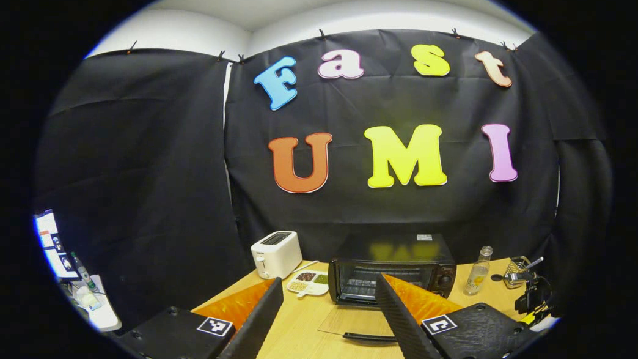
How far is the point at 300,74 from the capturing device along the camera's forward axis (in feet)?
2.773

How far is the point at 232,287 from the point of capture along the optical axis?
0.533 meters

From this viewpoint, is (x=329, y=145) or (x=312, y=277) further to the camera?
(x=329, y=145)

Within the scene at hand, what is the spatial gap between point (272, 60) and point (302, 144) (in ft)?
1.976

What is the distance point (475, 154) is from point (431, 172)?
0.717ft

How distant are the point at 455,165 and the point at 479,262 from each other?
0.430 m

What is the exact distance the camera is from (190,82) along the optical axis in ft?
2.292

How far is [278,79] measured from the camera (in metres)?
0.860

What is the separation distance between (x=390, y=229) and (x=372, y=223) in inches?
3.09

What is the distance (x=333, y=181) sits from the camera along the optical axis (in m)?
0.790

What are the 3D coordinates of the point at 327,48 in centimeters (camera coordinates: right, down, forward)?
(2.8, -77.7, 79.3)

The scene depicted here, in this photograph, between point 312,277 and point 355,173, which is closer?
point 312,277

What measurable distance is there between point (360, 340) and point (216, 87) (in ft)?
4.192

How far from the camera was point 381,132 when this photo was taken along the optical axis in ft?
2.391

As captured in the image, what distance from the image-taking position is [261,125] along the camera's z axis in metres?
0.887

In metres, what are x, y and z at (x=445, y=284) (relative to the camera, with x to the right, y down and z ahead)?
(0.290, 0.266, 0.315)

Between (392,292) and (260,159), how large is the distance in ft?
2.831

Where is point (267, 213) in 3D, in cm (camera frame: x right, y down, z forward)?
(-23.9, 17.4, 87.4)

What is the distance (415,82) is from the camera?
2.194ft

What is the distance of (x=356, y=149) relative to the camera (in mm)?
762

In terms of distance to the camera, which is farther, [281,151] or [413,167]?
[281,151]
